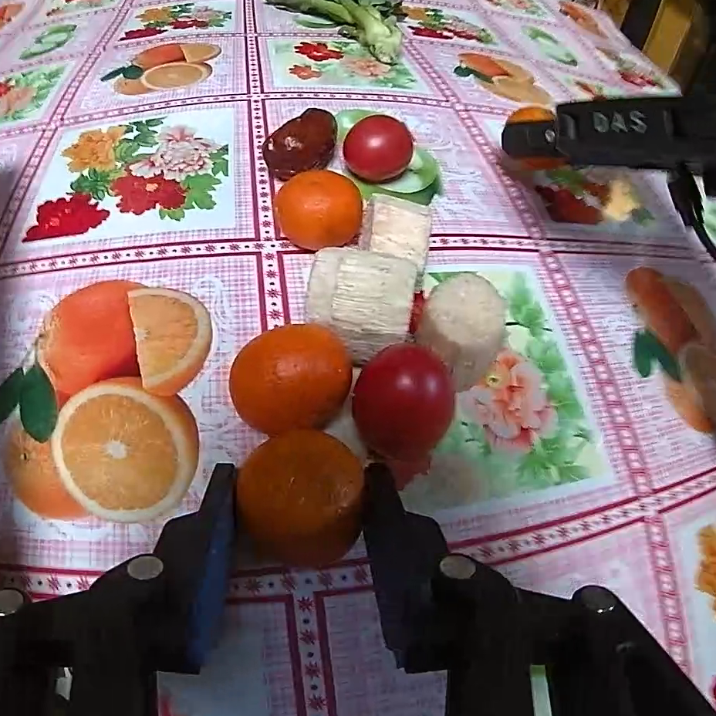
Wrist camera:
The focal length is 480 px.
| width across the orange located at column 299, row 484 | 2.9 cm |
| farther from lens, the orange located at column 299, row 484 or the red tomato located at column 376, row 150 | the red tomato |
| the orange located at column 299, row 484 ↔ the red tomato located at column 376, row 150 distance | 14.9 cm |
